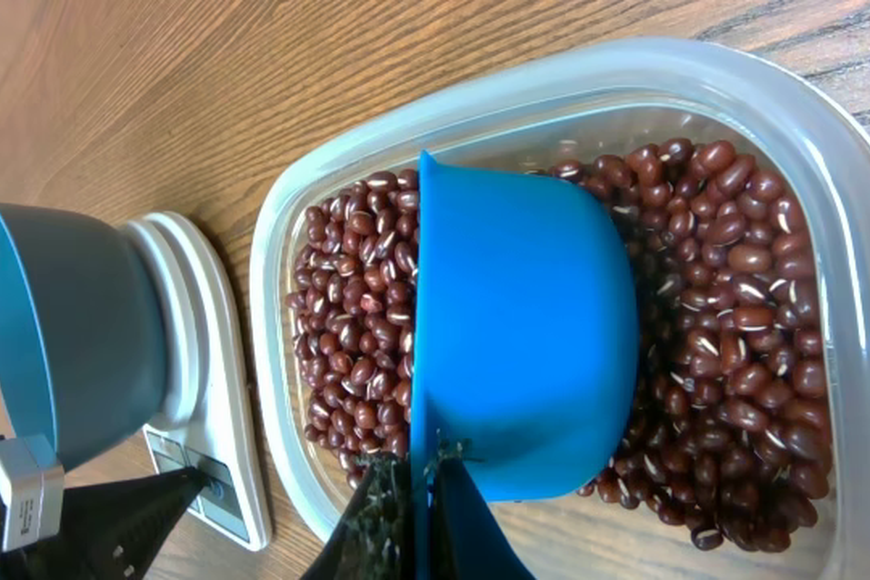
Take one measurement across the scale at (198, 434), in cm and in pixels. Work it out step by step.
Physical span ≈ 21.8 cm
Edge pixels: (165, 213), (215, 529)
Span in the image = √((215 − 165)² + (529 − 213)²) = 320 px
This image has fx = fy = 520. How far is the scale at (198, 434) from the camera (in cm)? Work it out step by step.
Depth = focal length × physical span / span in the image = 520 × 21.8 / 320 = 35.4 cm
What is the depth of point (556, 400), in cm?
9.2
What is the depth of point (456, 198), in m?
0.097
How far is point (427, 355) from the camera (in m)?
0.088
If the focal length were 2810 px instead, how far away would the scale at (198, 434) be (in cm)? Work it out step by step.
Depth = focal length × physical span / span in the image = 2810 × 21.8 / 320 = 191.4 cm
